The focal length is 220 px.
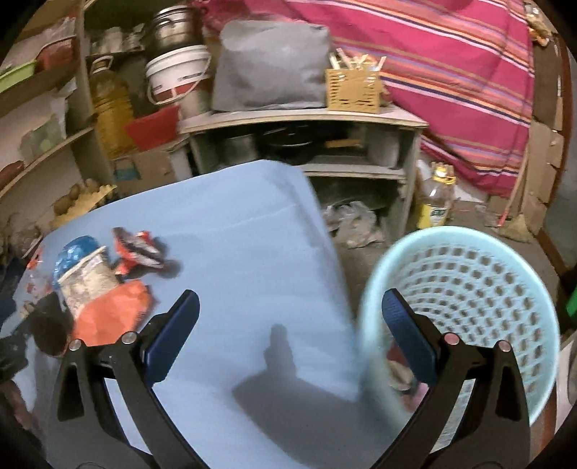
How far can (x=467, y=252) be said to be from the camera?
21.8 centimetres

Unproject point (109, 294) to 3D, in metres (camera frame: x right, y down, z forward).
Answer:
(-0.202, 0.073, 0.183)

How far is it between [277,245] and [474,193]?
1.43 m

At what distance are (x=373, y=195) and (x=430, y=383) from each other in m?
0.97

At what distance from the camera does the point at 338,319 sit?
0.17 m

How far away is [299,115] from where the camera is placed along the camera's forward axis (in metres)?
0.58

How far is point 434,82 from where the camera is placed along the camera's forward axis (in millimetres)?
655

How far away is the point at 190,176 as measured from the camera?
725 mm

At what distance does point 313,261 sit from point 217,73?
87.6 cm

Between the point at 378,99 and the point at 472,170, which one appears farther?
the point at 472,170

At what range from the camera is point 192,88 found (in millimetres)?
726

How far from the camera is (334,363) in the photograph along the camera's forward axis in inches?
5.60

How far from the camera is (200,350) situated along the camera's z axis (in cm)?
15.9

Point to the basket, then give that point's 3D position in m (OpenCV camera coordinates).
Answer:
(469, 288), at (0.258, 0.084, 0.230)

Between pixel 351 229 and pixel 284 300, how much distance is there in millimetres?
742

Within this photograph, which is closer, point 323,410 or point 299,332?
point 323,410

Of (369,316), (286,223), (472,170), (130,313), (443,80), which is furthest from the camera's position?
(472,170)

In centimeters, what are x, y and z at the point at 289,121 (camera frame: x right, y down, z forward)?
(0.6, -39.7, 75.5)
